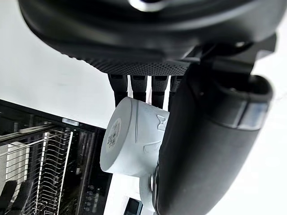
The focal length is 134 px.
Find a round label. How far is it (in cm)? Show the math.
Position in the image: (114, 132)
Edge pixels: (109, 150), (118, 118)
Span in pixels = sqrt((118 - 109)^2 + (150 - 118)^2) = 33 px
True span ≈ 3.0 cm
Distance from the camera = focal length * true span / span in pixels = 134 * 3.0 / 33 = 12.2 cm
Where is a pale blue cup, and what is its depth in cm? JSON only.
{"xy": [140, 134], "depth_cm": 10.8}
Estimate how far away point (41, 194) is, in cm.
57.4
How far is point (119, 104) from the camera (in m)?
0.132
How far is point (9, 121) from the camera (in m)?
0.521
